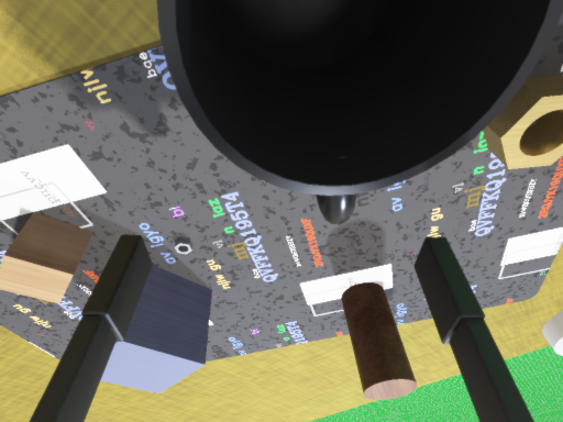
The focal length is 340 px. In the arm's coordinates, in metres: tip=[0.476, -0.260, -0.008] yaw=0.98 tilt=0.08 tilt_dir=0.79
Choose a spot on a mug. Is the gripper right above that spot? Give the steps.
Mug: at (349, 82)
Spot straight below the gripper: (272, 141)
Error right in the picture ≈ 0.029 m
Error up in the picture ≈ 0.041 m
Picture right, in the arm's axes = (cos(yaw), sin(yaw)) = (cos(0.98), sin(0.98)) = (0.557, 0.830)
Picture up, in the arm's axes = (-sin(yaw), cos(yaw)) = (-0.830, 0.557)
Move = error right × picture right + error up × picture up = 0.029 × (0.557, 0.830) + 0.041 × (-0.830, 0.557) = (-0.018, 0.047) m
Goal = tip + move = (0.476, -0.260) + (-0.018, 0.047) = (0.458, -0.213) m
Distance to move = √((-0.018)² + 0.047²) = 0.050 m
Lined up (within 0.02 m)? 0.050 ≥ 0.02, so no
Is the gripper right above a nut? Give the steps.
Nut: at (185, 247)
Spot straight below the gripper: (272, 141)
Error right in the picture ≈ -0.059 m
Error up in the picture ≈ -0.077 m
Picture right, in the arm's axes = (cos(yaw), sin(yaw)) = (cos(0.98), sin(0.98)) = (0.557, 0.830)
Picture up, in the arm's axes = (-sin(yaw), cos(yaw)) = (-0.830, 0.557)
Move = error right × picture right + error up × picture up = -0.059 × (0.557, 0.830) + (-0.077) × (-0.830, 0.557) = (0.031, -0.092) m
Goal = tip + move = (0.476, -0.260) + (0.031, -0.092) = (0.507, -0.352) m
Distance to move = √(0.031² + (-0.092)²) = 0.097 m
Lined up (within 0.02 m)? 0.097 ≥ 0.02, so no
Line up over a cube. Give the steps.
Cube: at (43, 258)
Spot straight below the gripper: (272, 141)
Error right in the picture ≈ -0.125 m
Error up in the picture ≈ -0.050 m
Picture right, in the arm's axes = (cos(yaw), sin(yaw)) = (cos(0.98), sin(0.98)) = (0.557, 0.830)
Picture up, in the arm's axes = (-sin(yaw), cos(yaw)) = (-0.830, 0.557)
Move = error right × picture right + error up × picture up = -0.125 × (0.557, 0.830) + (-0.050) × (-0.830, 0.557) = (-0.028, -0.132) m
Goal = tip + move = (0.476, -0.260) + (-0.028, -0.132) = (0.448, -0.392) m
Distance to move = √((-0.028)² + (-0.132)²) = 0.135 m
Already lined up (within 0.02 m)? 0.135 ≥ 0.02, so no
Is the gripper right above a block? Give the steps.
Block: at (163, 334)
Spot straight below the gripper: (272, 141)
Error right in the picture ≈ -0.071 m
Error up in the picture ≈ -0.106 m
Picture right, in the arm's axes = (cos(yaw), sin(yaw)) = (cos(0.98), sin(0.98)) = (0.557, 0.830)
Picture up, in the arm's axes = (-sin(yaw), cos(yaw)) = (-0.830, 0.557)
Move = error right × picture right + error up × picture up = -0.071 × (0.557, 0.830) + (-0.106) × (-0.830, 0.557) = (0.048, -0.118) m
Goal = tip + move = (0.476, -0.260) + (0.048, -0.118) = (0.524, -0.378) m
Distance to move = √(0.048² + (-0.118)²) = 0.127 m
Lined up (within 0.02 m)? 0.127 ≥ 0.02, so no
